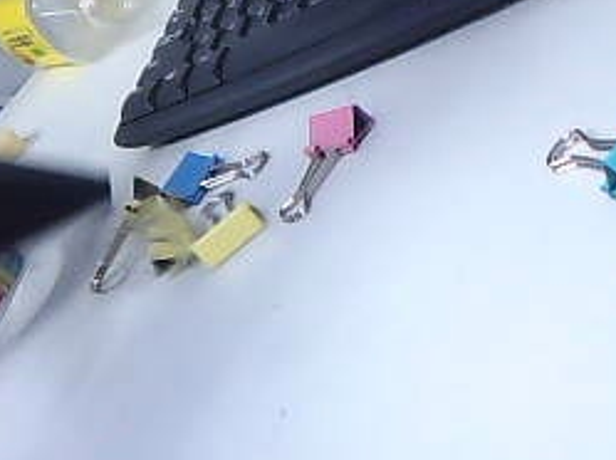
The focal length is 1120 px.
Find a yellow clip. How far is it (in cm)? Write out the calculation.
Pixel: (243, 223)
Edges: (202, 259), (258, 210)
Size in pixels = sqrt((258 - 202)^2 + (259 - 210)^2) = 74 px
True size: about 2.7 cm
Distance = focal length * true size / size in pixels = 1120 * 2.7 / 74 = 40.9 cm
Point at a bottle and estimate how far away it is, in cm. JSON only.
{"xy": [68, 13], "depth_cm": 71.8}
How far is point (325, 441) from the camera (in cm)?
29.2
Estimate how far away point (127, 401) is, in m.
0.373
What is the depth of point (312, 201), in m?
0.397
